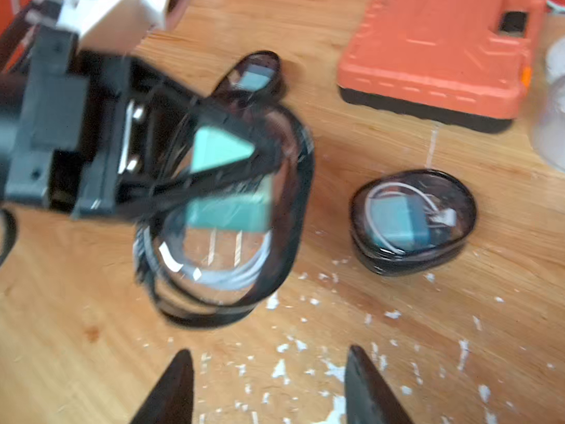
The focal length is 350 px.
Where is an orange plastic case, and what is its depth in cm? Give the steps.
Pixel: (439, 53)
Edges: (367, 11), (534, 46)
Size in pixels = √((534 - 367)² + (46 - 11)²) = 171 px
Real size ≈ 18.6 cm
Depth = focal length · real size / size in pixels = 350 · 18.6 / 171 = 38.1 cm
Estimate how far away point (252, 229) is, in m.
0.169
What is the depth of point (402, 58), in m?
0.385
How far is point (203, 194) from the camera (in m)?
0.161
